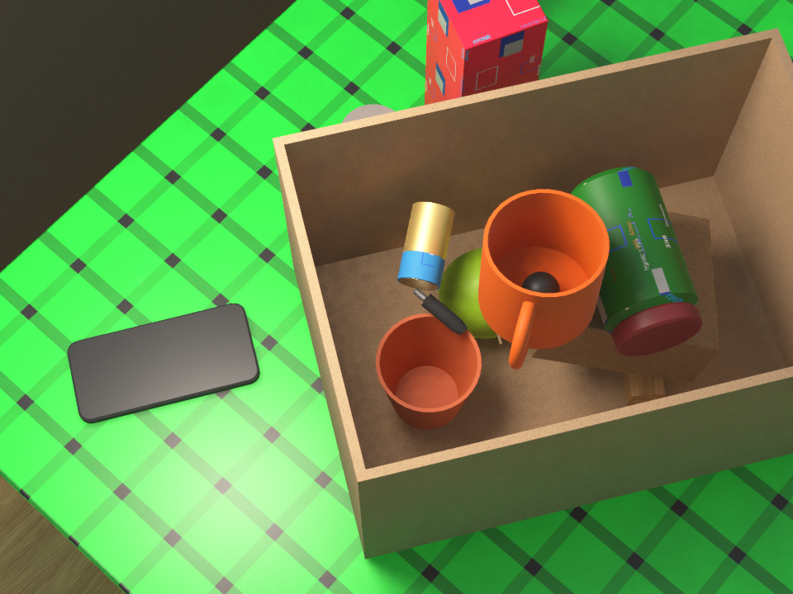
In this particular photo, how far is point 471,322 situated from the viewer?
3.786 feet

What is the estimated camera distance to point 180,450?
117.2cm

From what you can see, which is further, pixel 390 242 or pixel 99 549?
pixel 390 242

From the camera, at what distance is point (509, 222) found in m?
1.043

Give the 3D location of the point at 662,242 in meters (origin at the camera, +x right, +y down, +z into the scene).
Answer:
(0.193, -0.039, 1.057)

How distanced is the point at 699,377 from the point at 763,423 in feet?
0.454

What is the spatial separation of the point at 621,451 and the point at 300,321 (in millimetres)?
316

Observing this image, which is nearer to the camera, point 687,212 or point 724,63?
point 724,63

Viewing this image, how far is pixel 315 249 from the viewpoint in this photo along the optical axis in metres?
1.202

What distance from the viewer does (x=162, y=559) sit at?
44.78 inches

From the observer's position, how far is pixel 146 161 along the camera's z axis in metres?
1.276

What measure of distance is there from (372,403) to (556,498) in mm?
173

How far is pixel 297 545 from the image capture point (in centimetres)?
114.2

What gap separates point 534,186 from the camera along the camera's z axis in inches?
47.04

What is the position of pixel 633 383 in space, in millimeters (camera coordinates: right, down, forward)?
(189, 69, 1164)

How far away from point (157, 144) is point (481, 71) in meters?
0.322

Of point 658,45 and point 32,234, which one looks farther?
point 32,234
